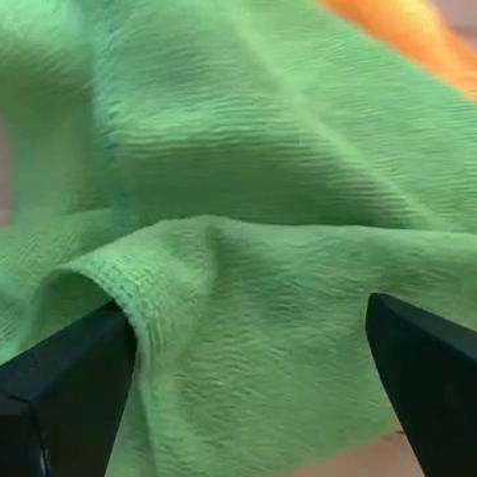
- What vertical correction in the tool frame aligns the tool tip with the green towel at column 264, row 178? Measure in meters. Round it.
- 0.03 m up
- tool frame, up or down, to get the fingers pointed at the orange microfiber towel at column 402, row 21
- up
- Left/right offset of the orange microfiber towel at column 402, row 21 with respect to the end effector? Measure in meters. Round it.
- 0.06 m right
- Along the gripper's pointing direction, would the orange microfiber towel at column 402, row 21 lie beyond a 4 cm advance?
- yes
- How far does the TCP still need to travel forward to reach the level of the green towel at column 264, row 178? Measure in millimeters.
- 18 mm
